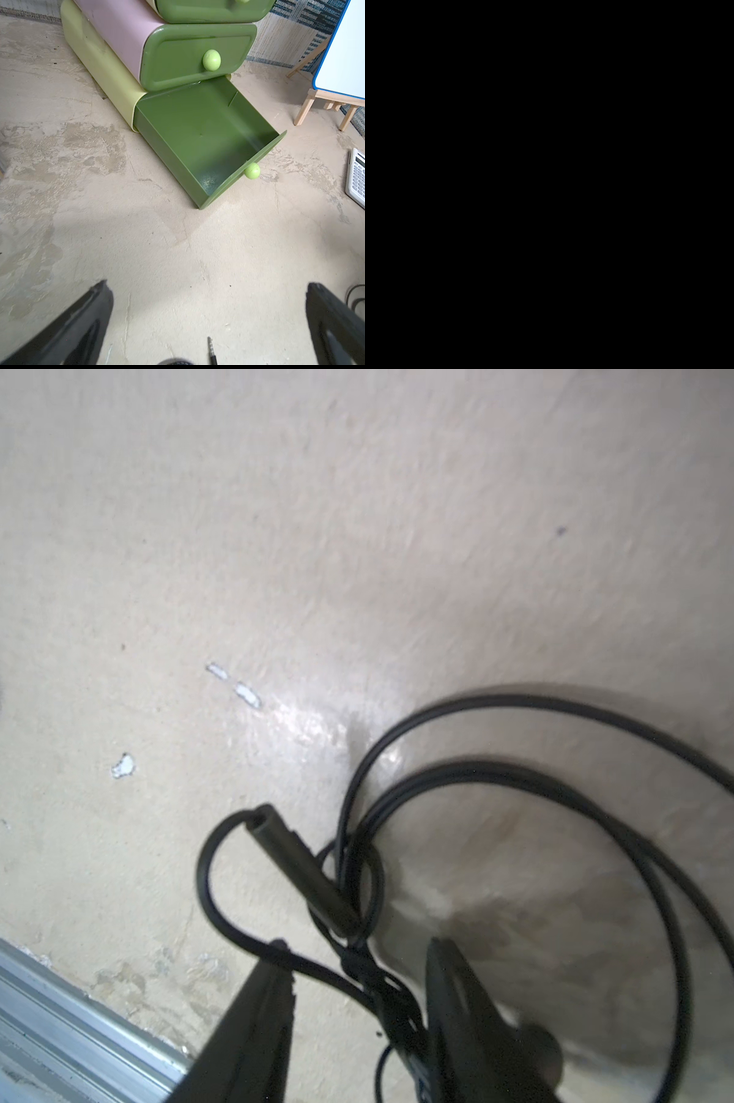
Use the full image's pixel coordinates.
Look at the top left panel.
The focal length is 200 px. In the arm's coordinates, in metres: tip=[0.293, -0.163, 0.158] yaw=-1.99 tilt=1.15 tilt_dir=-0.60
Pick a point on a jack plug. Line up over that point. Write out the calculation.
Jack plug: at (211, 350)
Where the gripper would land: (158, 319)
Gap right in the image ≈ 0.055 m
Gap up in the image ≈ -0.023 m
Image right, in the arm's axes = (cos(yaw), sin(yaw)) = (cos(-1.99), sin(-1.99)) = (-0.407, -0.913)
Image up, in the arm's axes = (-sin(yaw), cos(yaw)) = (0.913, -0.407)
Move = gap right * image right + gap up * image up = 0.055 * (-0.407, -0.913) + (-0.023) * (0.913, -0.407) = (-0.043, -0.041) m
Goal = tip + move = (0.293, -0.163) + (-0.043, -0.041) = (0.250, -0.204) m
Distance to move = sqrt((-0.043)^2 + (-0.041)^2) = 0.059 m
Already lined up (within 0.02 m)? 0.059 >= 0.02, so no
